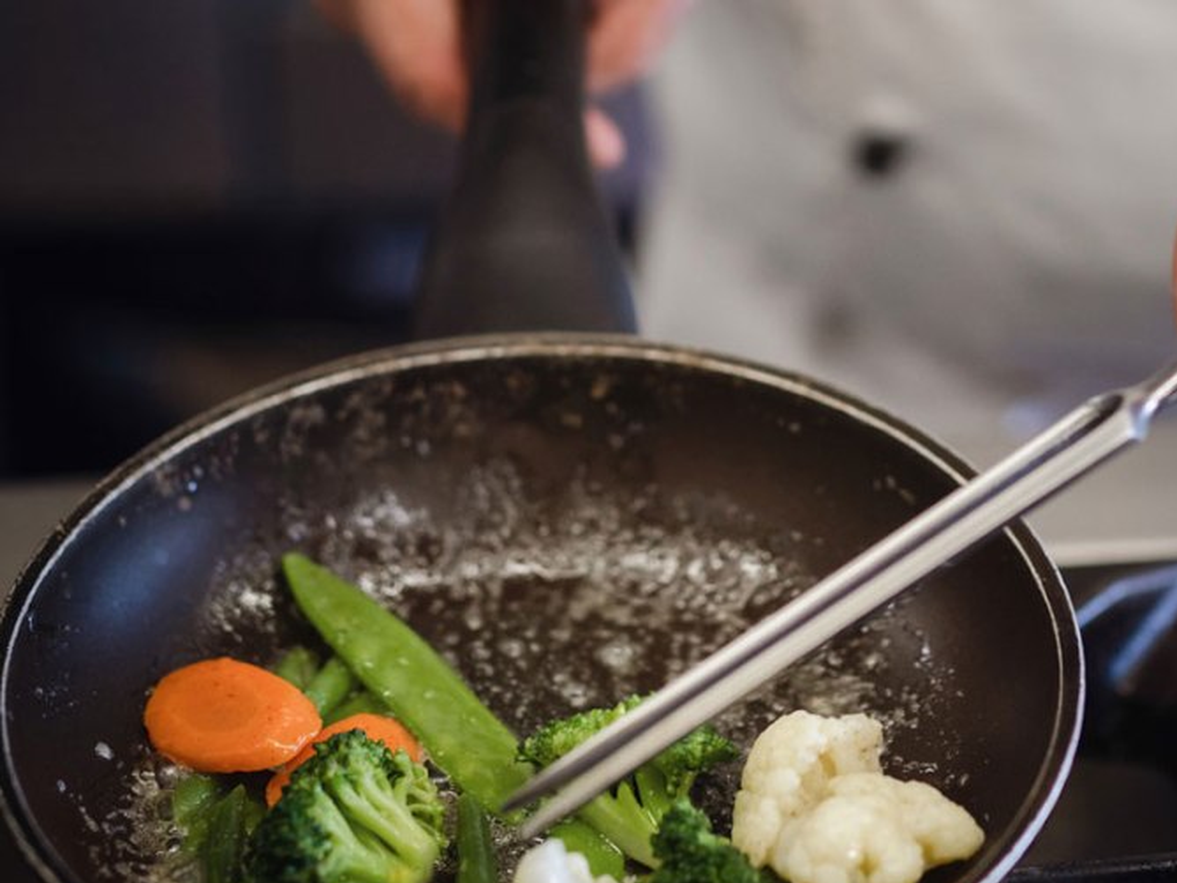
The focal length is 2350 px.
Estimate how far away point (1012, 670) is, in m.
0.51
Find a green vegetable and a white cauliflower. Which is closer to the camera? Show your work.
Green vegetable: at (409, 682), depth: about 52.8 cm
White cauliflower: at (843, 818), depth: about 46.6 cm
Compare the depths: 46.6 < 52.8
Closer: white cauliflower
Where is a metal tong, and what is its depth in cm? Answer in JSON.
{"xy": [876, 580], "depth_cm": 45.9}
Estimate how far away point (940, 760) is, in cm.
51.4
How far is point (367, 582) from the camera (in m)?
0.56
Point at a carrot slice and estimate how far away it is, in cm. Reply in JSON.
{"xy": [228, 716], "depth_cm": 50.2}
